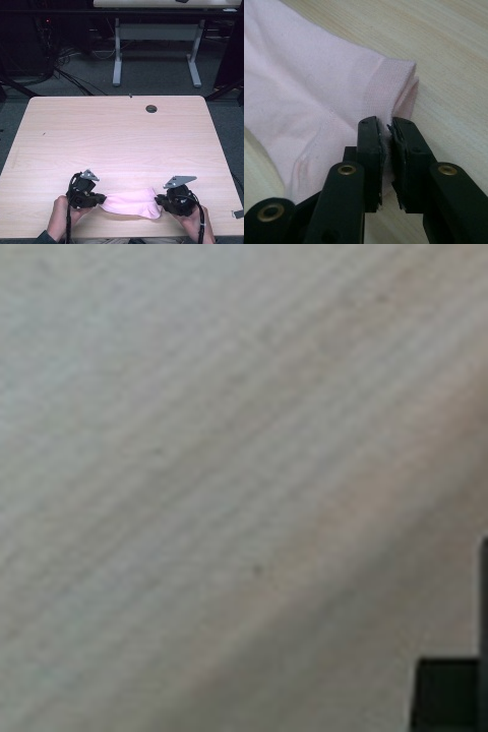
Along the camera's viewing axis, pixel (392, 324) is 13 cm out.
Along the camera's viewing axis, pixel (41, 549) is 12 cm out.
Along the camera's viewing axis, pixel (60, 275) is 13 cm out.
Along the camera's viewing axis, pixel (261, 587) is 12 cm out.
Along the camera's viewing axis, pixel (436, 651) is 12 cm out.
Along the camera's viewing axis, pixel (231, 373) is 13 cm out.
The distance between the camera and pixel (339, 690) comes out to 12 cm.
The segment joining pixel (392, 324) and pixel (41, 549) has a length of 5 cm.
